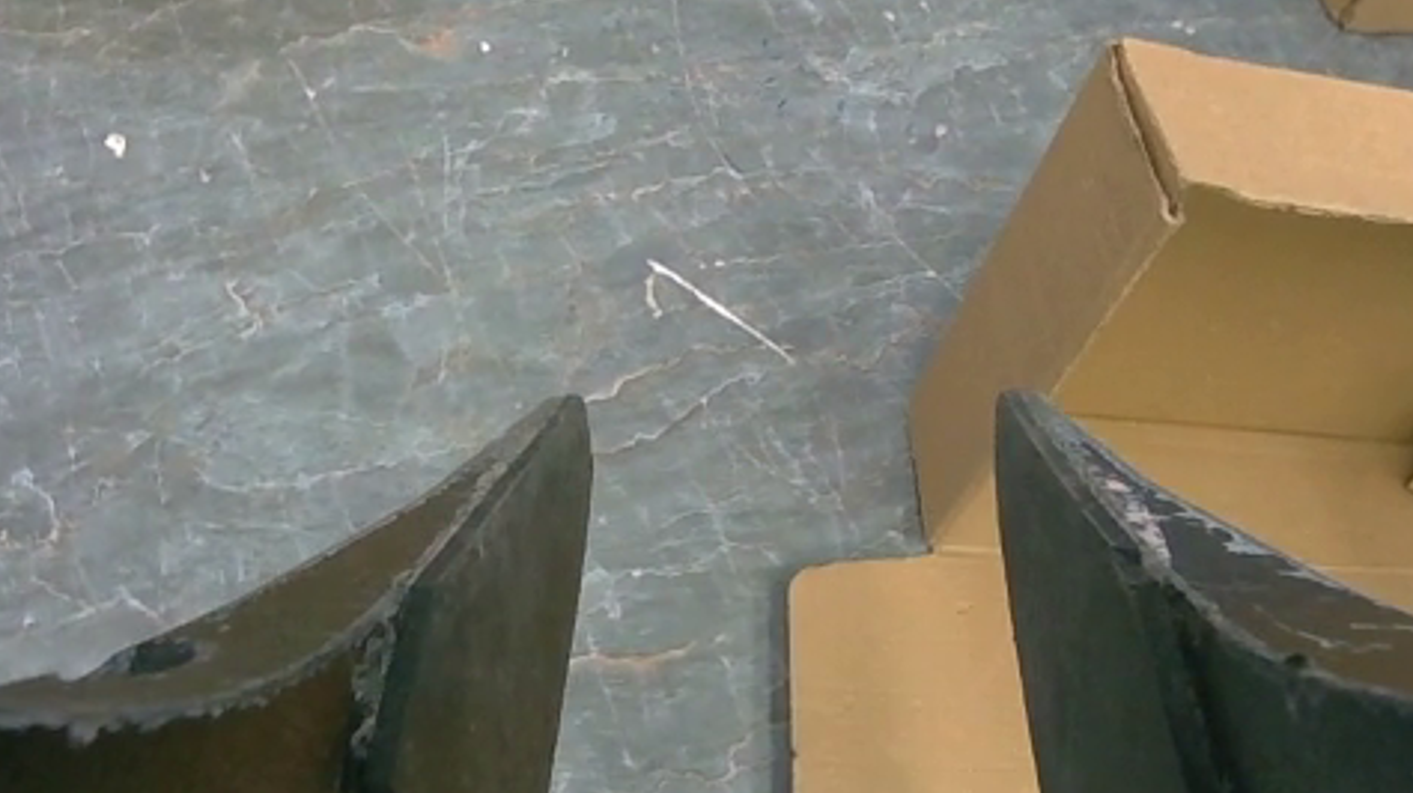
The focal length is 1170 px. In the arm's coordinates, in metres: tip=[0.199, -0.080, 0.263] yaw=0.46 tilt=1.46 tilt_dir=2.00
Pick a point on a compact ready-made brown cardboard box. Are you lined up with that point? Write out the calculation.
Compact ready-made brown cardboard box: at (1411, 332)
Going straight down, the gripper lands at: (567, 774)
Gap right in the picture: about 0.287 m
Gap up in the picture: about 0.149 m
Picture right, in the arm's axes = (cos(yaw), sin(yaw)) = (cos(0.46), sin(0.46)) = (0.896, 0.444)
Picture up, in the arm's axes = (-sin(yaw), cos(yaw)) = (-0.444, 0.896)
Move = gap right * picture right + gap up * picture up = 0.287 * (0.896, 0.444) + 0.149 * (-0.444, 0.896) = (0.191, 0.261) m
New position = tip + move = (0.199, -0.080) + (0.191, 0.261) = (0.390, 0.181) m
Distance to move = sqrt(0.191^2 + 0.261^2) = 0.323 m
Lined up (within 0.02 m)? 0.323 >= 0.02, so no
